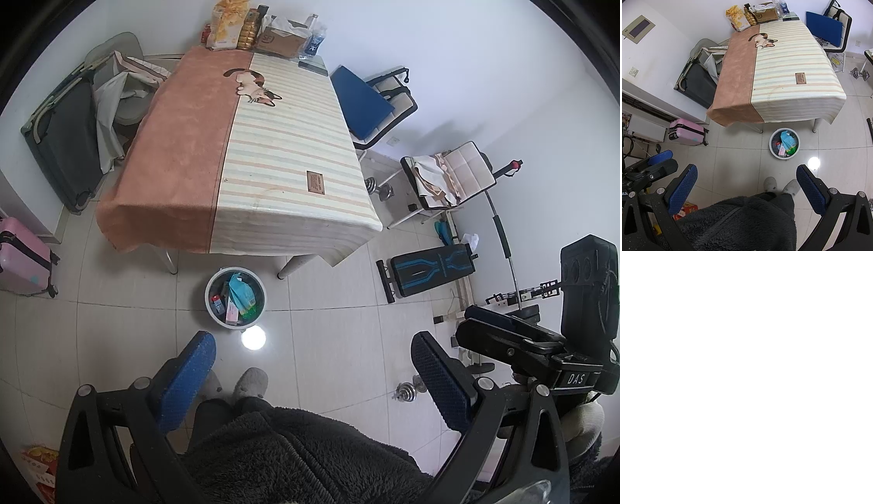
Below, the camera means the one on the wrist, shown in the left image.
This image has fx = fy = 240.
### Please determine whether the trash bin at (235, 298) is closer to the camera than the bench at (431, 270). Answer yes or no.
yes

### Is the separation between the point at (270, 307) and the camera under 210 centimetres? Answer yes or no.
yes

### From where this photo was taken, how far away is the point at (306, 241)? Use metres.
I'd say 0.719 metres.

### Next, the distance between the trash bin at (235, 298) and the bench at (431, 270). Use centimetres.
It's about 140.4 centimetres.

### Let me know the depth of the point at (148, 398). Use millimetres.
Estimated at 67 millimetres.

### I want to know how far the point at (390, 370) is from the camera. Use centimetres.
It's about 137.2 centimetres away.

